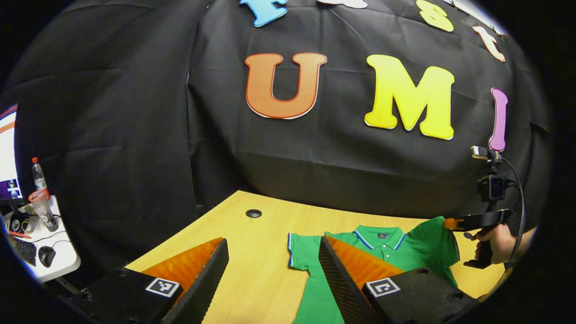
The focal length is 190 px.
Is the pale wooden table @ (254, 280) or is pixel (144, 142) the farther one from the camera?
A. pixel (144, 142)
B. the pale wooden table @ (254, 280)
A

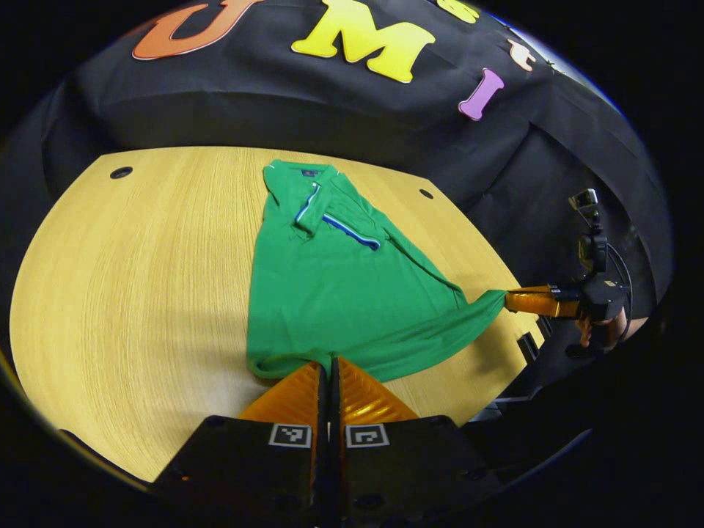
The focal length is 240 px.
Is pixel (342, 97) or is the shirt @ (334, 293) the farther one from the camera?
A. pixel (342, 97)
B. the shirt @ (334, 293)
A

